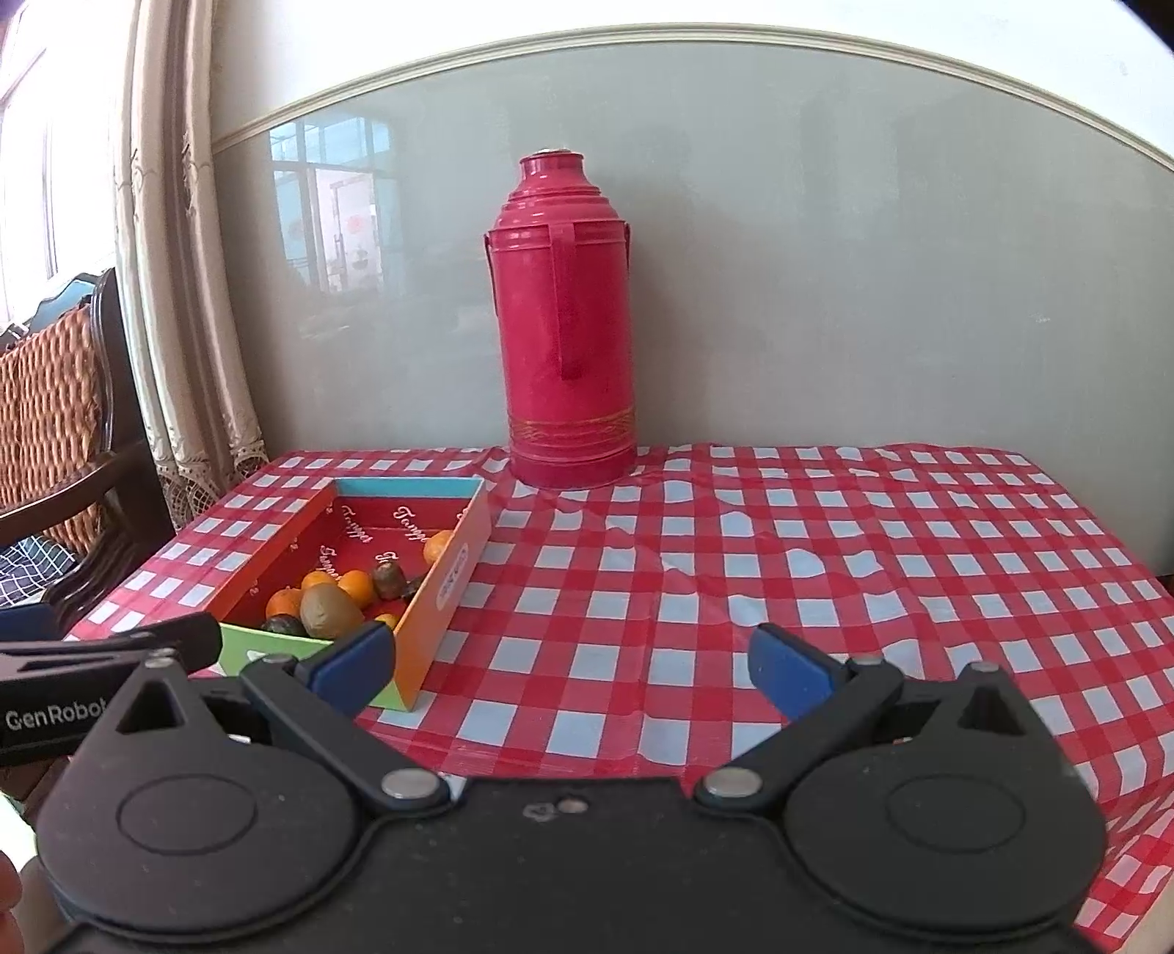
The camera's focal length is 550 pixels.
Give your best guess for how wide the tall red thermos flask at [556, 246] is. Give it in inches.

5 in

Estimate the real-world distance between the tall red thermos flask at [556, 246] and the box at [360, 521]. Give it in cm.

33 cm

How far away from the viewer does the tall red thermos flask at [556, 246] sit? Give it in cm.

45 cm

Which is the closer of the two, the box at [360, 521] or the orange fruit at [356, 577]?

the orange fruit

